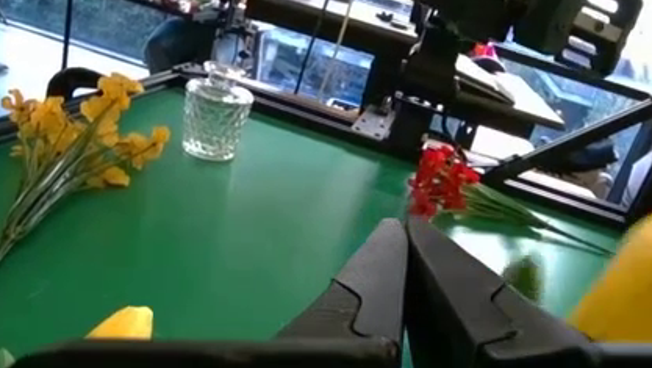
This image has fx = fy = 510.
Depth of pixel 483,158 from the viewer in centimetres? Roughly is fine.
78
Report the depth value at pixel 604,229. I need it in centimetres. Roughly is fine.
71
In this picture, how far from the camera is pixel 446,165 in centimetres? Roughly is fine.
56
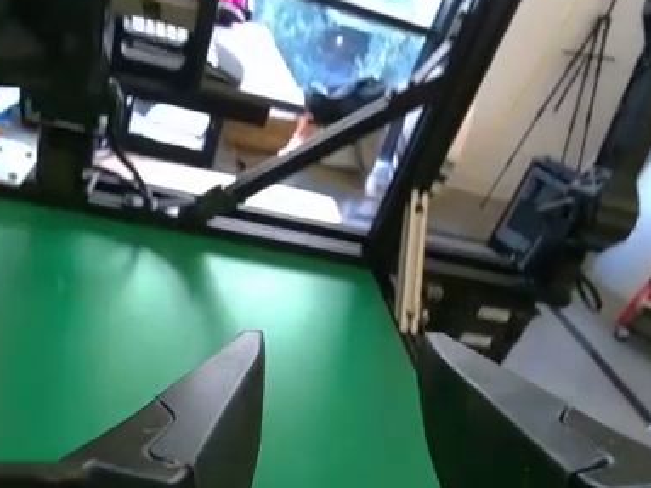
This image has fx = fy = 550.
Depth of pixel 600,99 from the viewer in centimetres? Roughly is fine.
350
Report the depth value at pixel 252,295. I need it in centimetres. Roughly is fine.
55
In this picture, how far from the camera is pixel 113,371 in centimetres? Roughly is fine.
40
